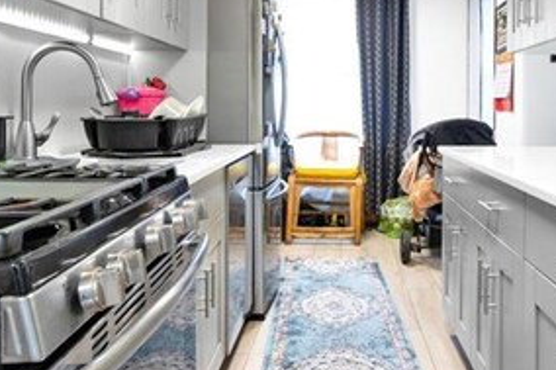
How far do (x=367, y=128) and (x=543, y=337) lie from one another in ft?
12.9

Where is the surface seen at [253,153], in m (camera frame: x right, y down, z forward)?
(-0.11, -0.16, 2.88)

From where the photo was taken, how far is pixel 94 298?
0.86 m

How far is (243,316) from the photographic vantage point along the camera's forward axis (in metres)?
2.92

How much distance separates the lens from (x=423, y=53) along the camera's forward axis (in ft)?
17.1

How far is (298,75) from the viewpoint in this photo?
5397 mm

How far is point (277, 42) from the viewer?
139 inches

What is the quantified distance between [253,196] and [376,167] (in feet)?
8.29

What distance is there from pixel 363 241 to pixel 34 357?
4.20 meters

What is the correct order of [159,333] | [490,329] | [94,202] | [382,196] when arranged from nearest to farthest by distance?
1. [94,202]
2. [159,333]
3. [490,329]
4. [382,196]

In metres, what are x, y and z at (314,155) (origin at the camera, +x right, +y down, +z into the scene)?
(0.34, -0.28, 5.32)

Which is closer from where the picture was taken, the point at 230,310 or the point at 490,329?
the point at 490,329

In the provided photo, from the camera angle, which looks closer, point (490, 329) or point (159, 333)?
point (159, 333)

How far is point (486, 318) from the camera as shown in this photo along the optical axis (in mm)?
2030

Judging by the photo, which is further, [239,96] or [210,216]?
[239,96]

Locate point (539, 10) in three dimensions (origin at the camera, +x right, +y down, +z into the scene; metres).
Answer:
(1.11, -0.74, 2.33)

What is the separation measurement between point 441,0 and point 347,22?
0.89 m

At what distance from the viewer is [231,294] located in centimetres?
255

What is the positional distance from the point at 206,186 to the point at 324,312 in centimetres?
137

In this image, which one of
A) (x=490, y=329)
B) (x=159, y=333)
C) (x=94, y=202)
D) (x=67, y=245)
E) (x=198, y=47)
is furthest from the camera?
(x=198, y=47)

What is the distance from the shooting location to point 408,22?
5.15 meters

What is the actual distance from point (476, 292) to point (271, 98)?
1697mm

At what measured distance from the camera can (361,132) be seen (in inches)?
209
